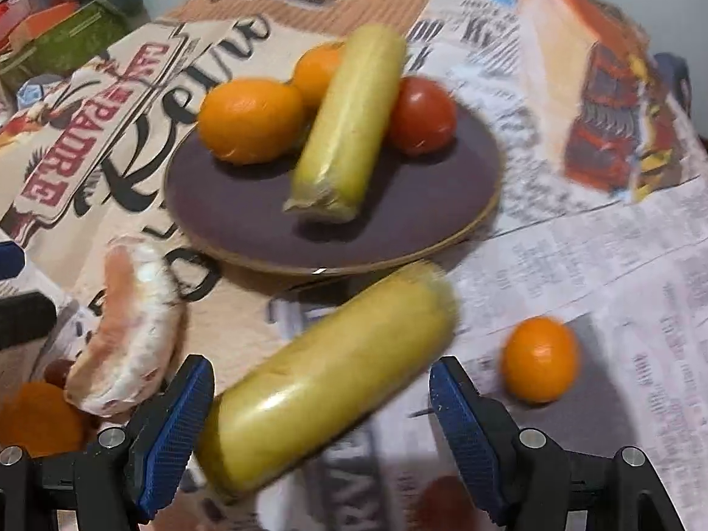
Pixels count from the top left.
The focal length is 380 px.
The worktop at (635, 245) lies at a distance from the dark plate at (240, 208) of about 22.2 cm.
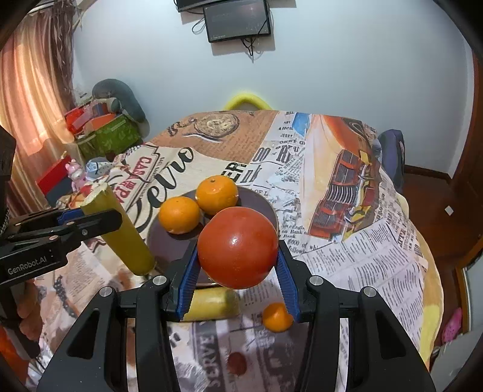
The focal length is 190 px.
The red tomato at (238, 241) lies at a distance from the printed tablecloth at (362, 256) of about 21.0 cm.
